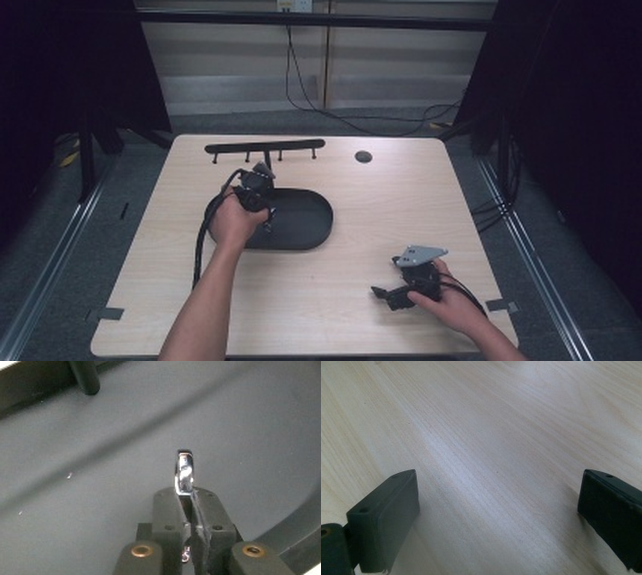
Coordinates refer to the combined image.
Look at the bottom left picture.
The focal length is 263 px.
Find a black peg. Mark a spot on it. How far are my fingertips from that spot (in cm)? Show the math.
Where the fingertips would meet: pixel (180, 510), depth: about 11.4 cm
Black peg: pixel (81, 371), depth: about 12.9 cm
Ahead = object depth - fingertip depth = 12.9 - 11.4 = 1.5 cm
Right of the fingertips: about -4.7 cm
Down from the fingertips: about -6.7 cm
Total distance = sqrt(ahead^2 + right^2 + down^2) = sqrt(1.5^2 + (-4.7)^2 + (-6.7)^2) = 8.3 cm
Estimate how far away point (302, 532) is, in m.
0.160
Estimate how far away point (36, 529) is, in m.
0.143
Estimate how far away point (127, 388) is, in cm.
15.3
